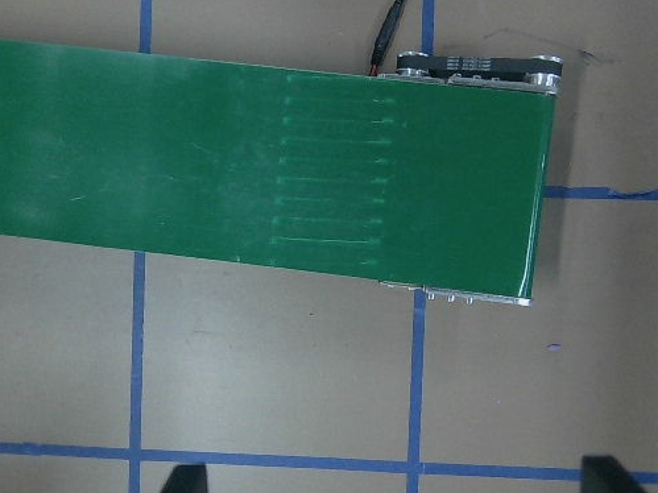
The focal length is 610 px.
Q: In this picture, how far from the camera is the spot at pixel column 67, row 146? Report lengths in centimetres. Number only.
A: 47.0
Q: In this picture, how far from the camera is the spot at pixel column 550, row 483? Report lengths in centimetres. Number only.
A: 52.4
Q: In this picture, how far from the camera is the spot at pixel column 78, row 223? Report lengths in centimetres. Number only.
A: 47.0
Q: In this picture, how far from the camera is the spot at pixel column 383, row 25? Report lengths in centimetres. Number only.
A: 51.6
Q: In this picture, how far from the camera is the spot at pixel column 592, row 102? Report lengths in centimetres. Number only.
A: 50.8
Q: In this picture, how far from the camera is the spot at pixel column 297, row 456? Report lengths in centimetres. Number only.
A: 54.0
